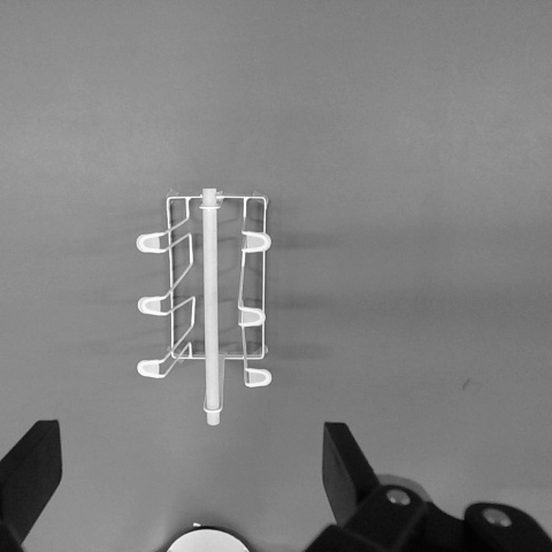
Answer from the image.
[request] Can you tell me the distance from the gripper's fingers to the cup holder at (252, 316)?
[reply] ~30.8cm
